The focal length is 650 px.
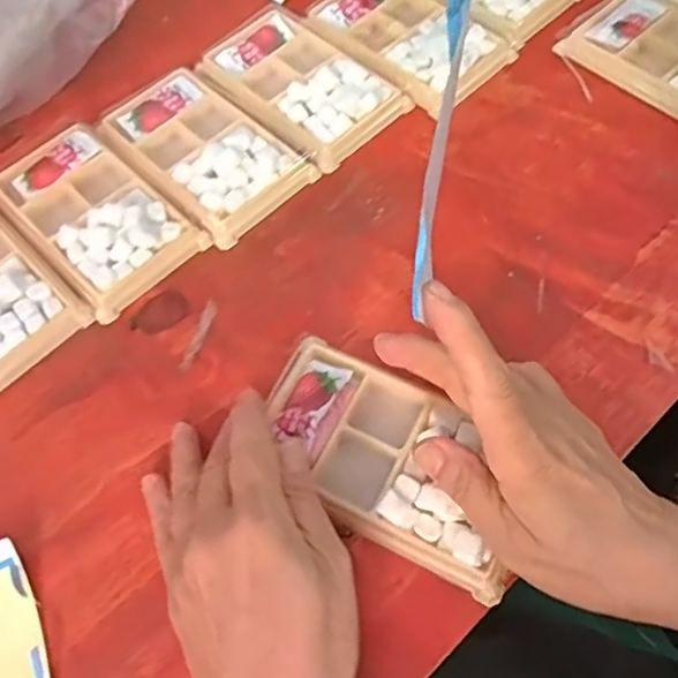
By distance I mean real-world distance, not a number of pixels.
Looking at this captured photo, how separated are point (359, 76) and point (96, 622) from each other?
1.146ft

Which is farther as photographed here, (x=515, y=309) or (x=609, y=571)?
(x=515, y=309)

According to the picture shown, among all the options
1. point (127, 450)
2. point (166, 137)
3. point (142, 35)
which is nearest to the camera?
point (127, 450)

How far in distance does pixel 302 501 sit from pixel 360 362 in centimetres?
8.9

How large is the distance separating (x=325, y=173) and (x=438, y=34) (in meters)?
0.132

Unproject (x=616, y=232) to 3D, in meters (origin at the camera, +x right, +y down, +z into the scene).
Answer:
(0.160, -0.061, 0.372)

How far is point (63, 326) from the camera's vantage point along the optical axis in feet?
1.182

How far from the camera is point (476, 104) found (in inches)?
16.61

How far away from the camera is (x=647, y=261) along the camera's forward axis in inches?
14.17

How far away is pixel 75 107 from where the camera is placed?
1.443 ft

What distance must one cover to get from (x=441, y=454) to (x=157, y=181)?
250 millimetres

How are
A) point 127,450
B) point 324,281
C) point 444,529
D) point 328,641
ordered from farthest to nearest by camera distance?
point 324,281, point 127,450, point 444,529, point 328,641

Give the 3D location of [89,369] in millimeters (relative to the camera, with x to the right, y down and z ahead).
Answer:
(-136, 17, 352)

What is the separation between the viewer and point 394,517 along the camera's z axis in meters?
0.292

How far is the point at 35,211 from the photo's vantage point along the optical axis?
393 mm

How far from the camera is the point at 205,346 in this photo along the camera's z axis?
1.167ft

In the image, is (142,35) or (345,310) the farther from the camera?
(142,35)

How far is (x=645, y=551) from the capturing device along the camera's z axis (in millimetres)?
244

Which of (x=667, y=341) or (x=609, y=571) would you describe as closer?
(x=609, y=571)

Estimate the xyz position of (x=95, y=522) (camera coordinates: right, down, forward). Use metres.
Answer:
(-0.119, 0.090, 0.314)

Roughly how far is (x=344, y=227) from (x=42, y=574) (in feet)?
0.787

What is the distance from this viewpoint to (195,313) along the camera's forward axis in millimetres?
366

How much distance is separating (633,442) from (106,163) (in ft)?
1.134
